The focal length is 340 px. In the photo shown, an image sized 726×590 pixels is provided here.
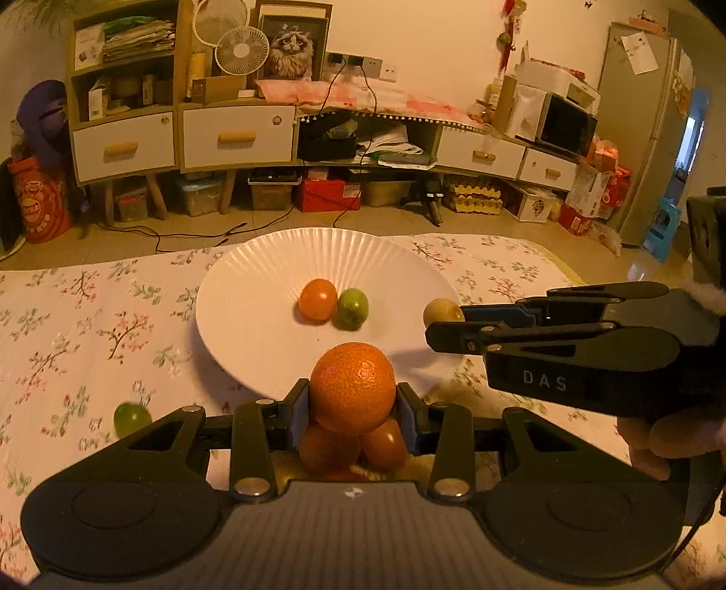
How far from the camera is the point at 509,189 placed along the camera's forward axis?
143.9cm

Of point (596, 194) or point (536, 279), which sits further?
point (596, 194)

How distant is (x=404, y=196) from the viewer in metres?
1.31

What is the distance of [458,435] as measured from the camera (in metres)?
0.08

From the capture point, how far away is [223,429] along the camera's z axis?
92mm

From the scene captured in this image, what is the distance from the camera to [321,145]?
1.02 metres

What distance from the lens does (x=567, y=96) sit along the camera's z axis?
3.578ft

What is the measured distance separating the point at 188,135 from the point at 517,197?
143.7cm

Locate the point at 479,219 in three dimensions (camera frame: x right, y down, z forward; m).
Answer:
(0.557, -0.402, 1.382)

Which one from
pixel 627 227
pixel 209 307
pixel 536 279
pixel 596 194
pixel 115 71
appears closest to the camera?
pixel 209 307

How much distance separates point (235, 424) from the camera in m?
0.09

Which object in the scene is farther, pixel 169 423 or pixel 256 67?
pixel 256 67

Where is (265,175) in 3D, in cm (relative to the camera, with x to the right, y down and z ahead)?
(-30.1, -46.4, 107.1)

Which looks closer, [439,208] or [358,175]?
[358,175]

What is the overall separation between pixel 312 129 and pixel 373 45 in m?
0.52

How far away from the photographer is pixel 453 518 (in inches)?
2.00

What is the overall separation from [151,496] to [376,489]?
1.78 inches

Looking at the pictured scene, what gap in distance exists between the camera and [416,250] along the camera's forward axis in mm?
402

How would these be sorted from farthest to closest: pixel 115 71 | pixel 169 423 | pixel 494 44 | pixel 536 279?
pixel 494 44 > pixel 115 71 > pixel 536 279 > pixel 169 423

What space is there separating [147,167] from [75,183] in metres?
0.34

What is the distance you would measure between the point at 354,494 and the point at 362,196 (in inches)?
50.85

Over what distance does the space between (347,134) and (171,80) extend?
24.77 inches

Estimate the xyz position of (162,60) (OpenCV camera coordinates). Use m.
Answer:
(-0.587, -0.772, 0.700)
